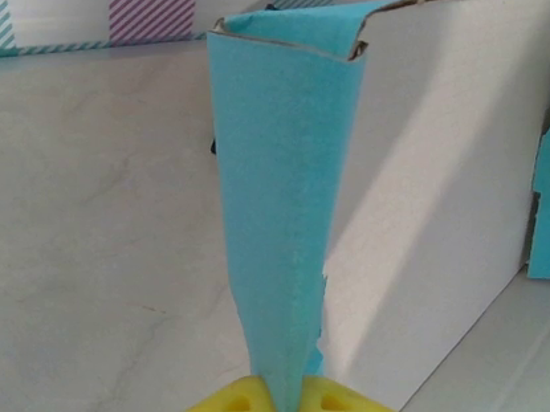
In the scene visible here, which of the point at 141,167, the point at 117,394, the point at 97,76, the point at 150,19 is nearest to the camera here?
the point at 117,394

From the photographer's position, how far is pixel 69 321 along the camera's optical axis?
1.246 feet

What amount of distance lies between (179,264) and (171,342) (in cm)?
6.5

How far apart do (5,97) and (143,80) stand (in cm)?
12.3

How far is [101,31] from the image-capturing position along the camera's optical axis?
0.52 metres

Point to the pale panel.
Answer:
[451,158]

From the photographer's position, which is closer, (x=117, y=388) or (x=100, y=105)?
(x=117, y=388)

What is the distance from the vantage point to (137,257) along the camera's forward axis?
1.371ft

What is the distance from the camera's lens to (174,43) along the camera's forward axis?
1.849 ft

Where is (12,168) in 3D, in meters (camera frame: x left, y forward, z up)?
(0.215, 0.429, 0.030)

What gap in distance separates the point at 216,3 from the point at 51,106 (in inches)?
8.06

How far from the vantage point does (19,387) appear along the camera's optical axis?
35.0cm

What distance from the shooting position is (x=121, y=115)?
1.587 feet

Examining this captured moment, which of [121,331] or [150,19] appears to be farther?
[150,19]

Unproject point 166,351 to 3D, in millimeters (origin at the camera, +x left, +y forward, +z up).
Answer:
(81, 387, -109)

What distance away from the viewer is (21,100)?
1.521ft

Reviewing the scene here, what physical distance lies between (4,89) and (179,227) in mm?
202

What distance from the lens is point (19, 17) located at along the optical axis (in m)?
0.47
